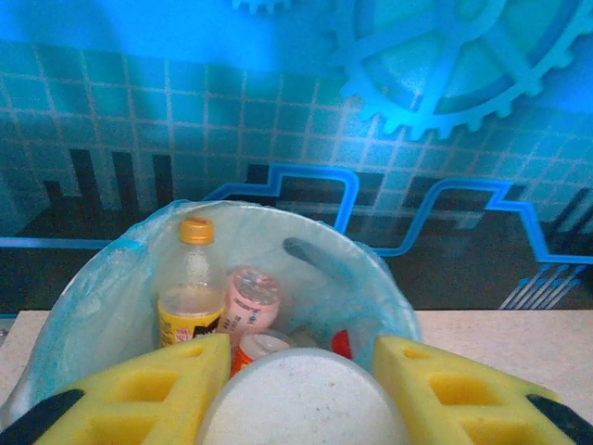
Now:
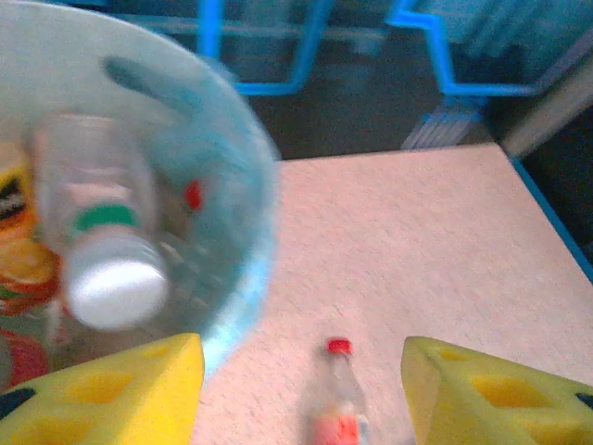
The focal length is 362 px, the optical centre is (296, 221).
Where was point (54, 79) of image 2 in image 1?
[252, 248]
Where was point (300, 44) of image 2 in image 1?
[413, 221]
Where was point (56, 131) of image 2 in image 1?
[245, 282]
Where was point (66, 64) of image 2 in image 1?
[263, 239]
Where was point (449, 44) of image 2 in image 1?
[542, 223]
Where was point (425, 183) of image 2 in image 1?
[527, 345]
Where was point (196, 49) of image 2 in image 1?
[336, 225]
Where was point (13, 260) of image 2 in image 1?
hidden
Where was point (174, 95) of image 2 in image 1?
[335, 266]
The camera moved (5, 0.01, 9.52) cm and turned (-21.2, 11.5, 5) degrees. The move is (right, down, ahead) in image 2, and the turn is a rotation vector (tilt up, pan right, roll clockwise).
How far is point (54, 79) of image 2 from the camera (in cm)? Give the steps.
Same point in image 1: (252, 248)
Lens distortion: small
Corrected for the turn = (252, 248) rotated by (21.2, -11.5, -5) degrees = (168, 116)
Disparity in x = 168 - 54 = 114 px
Pixels from centre = 168 - 296 = -128 px
Depth = (focal length * move right - pixels from centre * move ahead) / disparity = (362 * 5 - (-128) * 9.52) / 114 = (1810 - (-1218.56)) / 114 = 3028.56 / 114 = 26.6 cm
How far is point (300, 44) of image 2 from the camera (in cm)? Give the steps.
Same point in image 1: (413, 221)
Lens distortion: small
Corrected for the turn = (413, 221) rotated by (21.2, -11.5, -5) degrees = (335, 76)
Disparity in x = 335 - 300 = 35 px
Pixels from centre = 335 - 296 = 39 px
Depth = (focal length * move right - pixels from centre * move ahead) / disparity = (362 * 5 - 39 * 9.52) / 35 = (1810 - 371.28) / 35 = 1438.72 / 35 = 41.1 cm
